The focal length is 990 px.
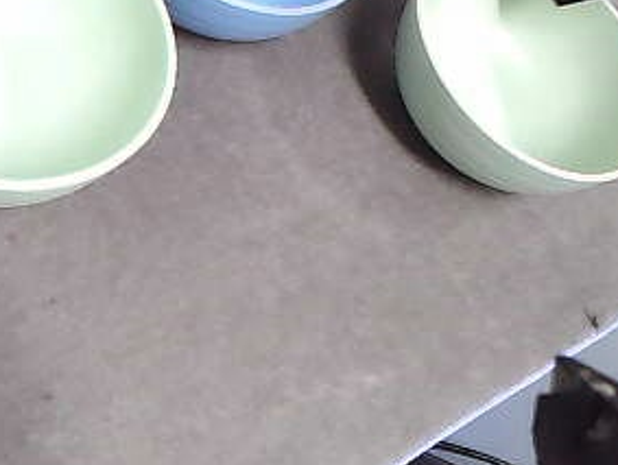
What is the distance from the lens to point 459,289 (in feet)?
1.533

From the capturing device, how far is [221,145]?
0.439 meters

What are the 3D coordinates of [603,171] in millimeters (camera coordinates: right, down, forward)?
(136, -29, 478)

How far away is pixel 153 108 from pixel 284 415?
132 mm

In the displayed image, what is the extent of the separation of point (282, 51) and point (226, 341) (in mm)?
159

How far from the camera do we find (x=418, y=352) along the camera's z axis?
439 millimetres

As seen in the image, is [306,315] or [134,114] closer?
[134,114]

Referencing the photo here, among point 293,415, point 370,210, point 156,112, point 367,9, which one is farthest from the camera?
point 367,9

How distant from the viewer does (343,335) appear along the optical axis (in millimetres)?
424

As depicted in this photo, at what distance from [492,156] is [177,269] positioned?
6.19 inches

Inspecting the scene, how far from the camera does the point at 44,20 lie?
0.396 metres

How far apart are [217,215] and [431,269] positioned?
0.107 meters

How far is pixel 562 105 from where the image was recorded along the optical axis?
539 mm

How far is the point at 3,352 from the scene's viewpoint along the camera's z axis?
350mm

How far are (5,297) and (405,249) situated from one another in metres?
0.187

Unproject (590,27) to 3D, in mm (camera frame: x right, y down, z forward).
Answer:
(149, -110, 542)

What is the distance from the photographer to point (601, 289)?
0.511 metres

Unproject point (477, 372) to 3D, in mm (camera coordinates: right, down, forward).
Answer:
(73, 61, 449)

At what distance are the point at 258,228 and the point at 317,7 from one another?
0.097m

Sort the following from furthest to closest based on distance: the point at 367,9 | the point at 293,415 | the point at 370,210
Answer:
the point at 367,9 → the point at 370,210 → the point at 293,415

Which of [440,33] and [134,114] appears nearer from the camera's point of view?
[134,114]

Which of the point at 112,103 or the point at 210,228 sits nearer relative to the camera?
the point at 112,103

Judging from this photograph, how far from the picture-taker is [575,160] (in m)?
0.511
